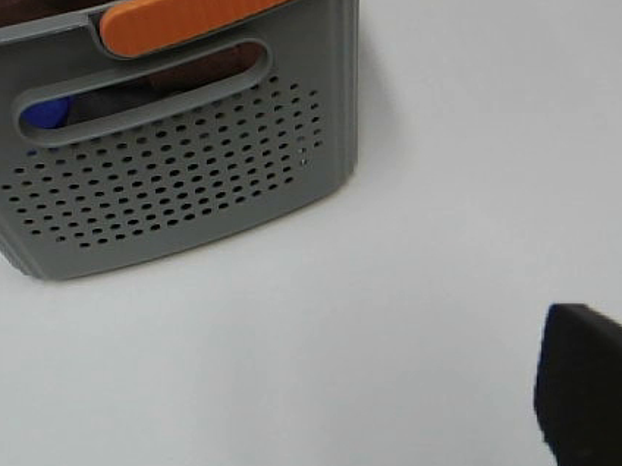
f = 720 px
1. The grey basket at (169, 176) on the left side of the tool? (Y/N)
Y
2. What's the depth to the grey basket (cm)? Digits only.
38.5
